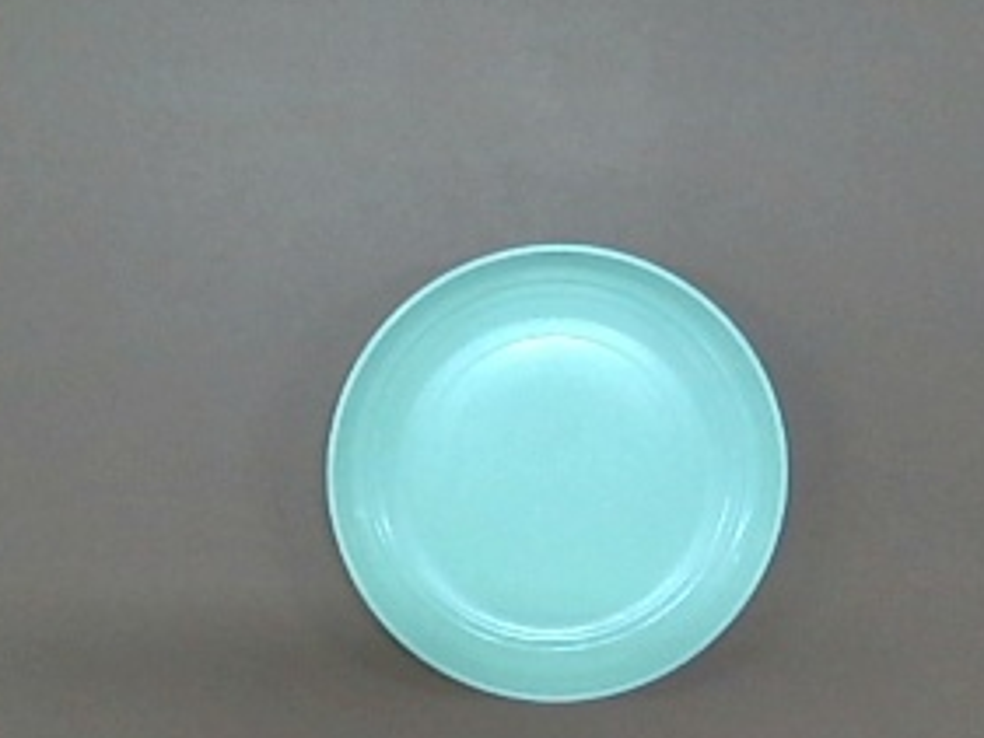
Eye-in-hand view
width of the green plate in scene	20 cm
